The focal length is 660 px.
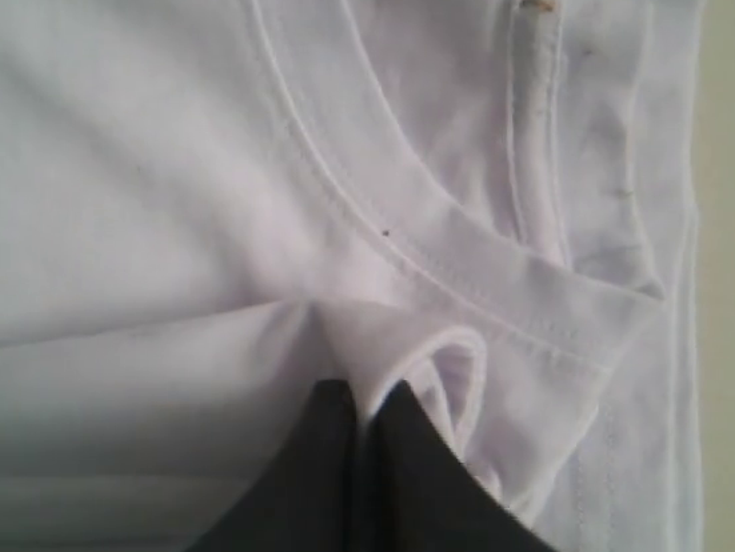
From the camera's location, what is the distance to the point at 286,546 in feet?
0.227

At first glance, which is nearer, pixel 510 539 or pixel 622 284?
pixel 510 539

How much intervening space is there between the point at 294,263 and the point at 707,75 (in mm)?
115

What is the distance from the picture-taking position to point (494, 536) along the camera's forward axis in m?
0.072

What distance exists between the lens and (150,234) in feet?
0.423

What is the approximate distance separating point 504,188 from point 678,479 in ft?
0.267

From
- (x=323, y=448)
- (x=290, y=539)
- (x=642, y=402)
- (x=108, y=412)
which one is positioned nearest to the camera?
(x=290, y=539)

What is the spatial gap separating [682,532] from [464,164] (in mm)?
104

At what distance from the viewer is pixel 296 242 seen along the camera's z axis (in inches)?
5.30

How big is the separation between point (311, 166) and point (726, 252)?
0.106 m

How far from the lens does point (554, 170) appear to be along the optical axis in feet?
0.486

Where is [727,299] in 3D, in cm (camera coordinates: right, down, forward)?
(8.8, 0.6, 16.5)

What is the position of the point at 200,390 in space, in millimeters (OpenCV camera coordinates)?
(-32, 22, 127)

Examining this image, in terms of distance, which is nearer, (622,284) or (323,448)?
(323,448)

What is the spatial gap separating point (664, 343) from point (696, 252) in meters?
0.024

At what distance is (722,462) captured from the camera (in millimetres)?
164

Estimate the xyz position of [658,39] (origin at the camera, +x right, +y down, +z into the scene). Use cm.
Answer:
(7.1, -5.8, 16.0)

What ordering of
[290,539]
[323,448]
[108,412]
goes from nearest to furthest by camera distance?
[290,539] → [323,448] → [108,412]

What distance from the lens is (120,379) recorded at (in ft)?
0.409

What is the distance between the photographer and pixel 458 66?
145 mm

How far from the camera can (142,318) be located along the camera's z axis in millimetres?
130

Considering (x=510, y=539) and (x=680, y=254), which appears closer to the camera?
(x=510, y=539)

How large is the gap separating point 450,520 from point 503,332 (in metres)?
0.073
